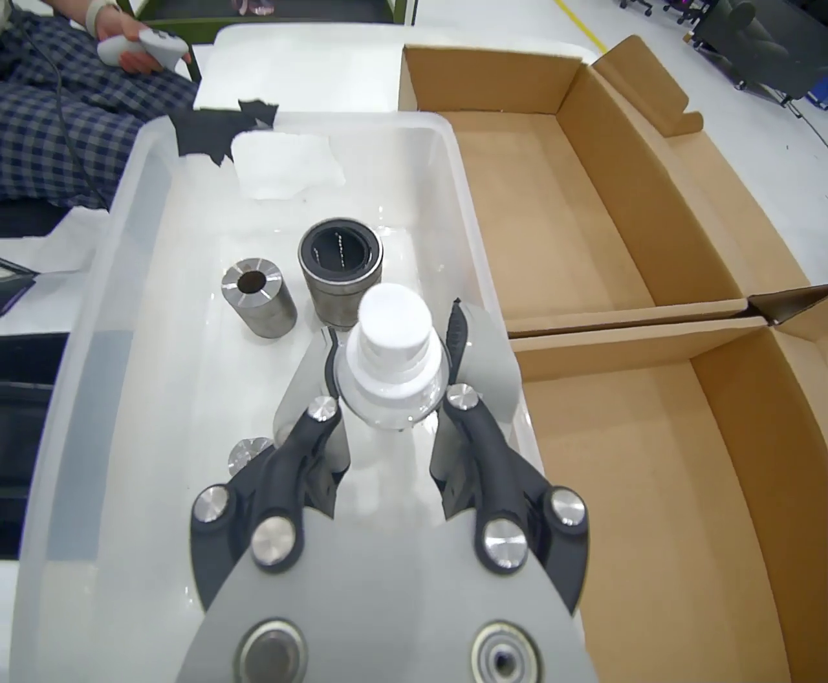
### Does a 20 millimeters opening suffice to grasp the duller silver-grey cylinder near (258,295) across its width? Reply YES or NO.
NO.

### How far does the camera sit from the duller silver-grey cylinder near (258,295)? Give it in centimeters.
19.5 centimeters.

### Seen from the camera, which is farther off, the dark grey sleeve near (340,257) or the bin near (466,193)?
The dark grey sleeve.

